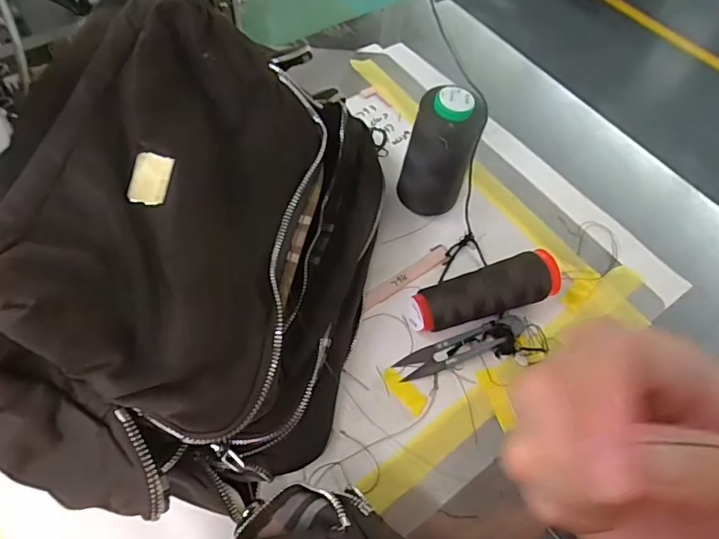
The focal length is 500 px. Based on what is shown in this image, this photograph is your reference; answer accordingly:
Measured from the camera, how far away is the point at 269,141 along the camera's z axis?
12.44 inches

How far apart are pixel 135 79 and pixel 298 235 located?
0.413 feet

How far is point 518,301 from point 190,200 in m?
0.25

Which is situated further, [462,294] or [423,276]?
[423,276]

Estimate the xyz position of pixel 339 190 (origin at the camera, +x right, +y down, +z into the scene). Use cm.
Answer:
(-1.5, -6.1, 38.6)

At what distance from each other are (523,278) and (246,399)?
229 millimetres

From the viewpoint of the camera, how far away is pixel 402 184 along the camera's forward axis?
0.44 metres

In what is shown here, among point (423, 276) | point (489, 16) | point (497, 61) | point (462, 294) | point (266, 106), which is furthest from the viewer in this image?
point (489, 16)

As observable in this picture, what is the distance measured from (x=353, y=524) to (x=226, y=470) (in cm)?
10.5

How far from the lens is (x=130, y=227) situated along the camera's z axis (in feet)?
0.82

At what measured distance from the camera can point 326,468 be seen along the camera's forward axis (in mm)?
339

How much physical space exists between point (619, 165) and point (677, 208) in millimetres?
70

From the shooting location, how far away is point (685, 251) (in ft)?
1.53

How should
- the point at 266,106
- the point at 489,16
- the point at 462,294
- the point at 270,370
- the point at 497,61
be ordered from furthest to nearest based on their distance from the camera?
the point at 489,16, the point at 497,61, the point at 462,294, the point at 266,106, the point at 270,370

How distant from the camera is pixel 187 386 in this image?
0.776ft

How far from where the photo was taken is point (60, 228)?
0.787ft

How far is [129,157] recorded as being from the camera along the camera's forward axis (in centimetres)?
26.2

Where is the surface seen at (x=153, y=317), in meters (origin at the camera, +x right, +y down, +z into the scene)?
(-0.099, 0.023, 0.241)

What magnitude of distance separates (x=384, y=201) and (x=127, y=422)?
28.5 cm

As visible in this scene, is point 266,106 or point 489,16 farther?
point 489,16

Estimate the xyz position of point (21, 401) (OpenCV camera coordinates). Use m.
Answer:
(-0.143, 0.056, 0.213)

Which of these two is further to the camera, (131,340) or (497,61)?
(497,61)

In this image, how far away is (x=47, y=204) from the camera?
0.24 m
